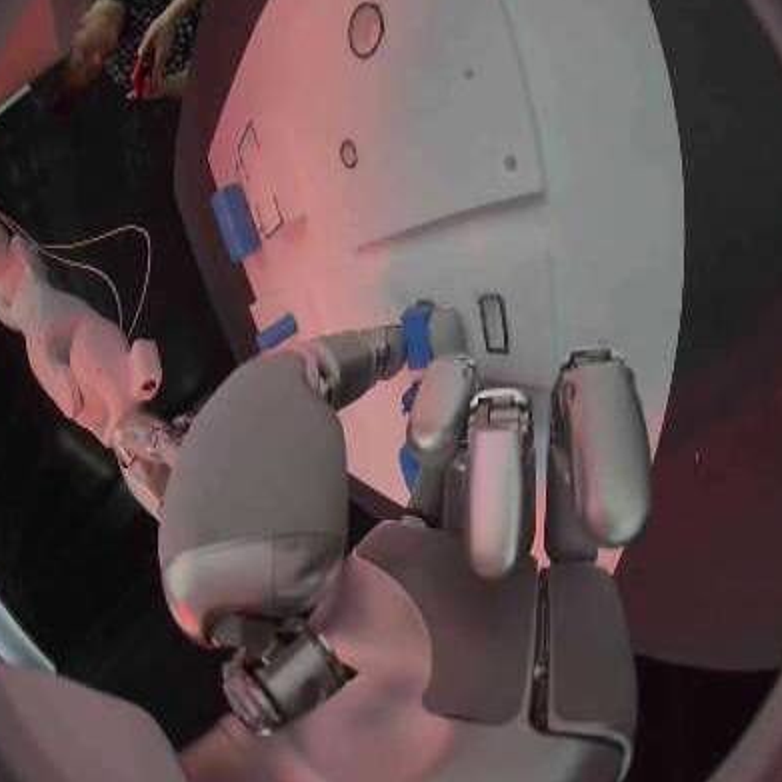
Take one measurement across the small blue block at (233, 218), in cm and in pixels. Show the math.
Actual size ~ 5.8 cm
Edge pixels: (223, 188), (246, 254)
Size in the image = sqrt((246 - 223)**2 + (254 - 188)**2) = 70 px
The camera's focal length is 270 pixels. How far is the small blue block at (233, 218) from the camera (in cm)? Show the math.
Distance = focal length * actual size / size in the image = 270 * 5.8 / 70 = 22.4 cm
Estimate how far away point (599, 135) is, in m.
0.062
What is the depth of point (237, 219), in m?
0.217
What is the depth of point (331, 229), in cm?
16.3
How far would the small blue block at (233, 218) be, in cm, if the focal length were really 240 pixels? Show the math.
Distance = focal length * actual size / size in the image = 240 * 5.8 / 70 = 19.9 cm
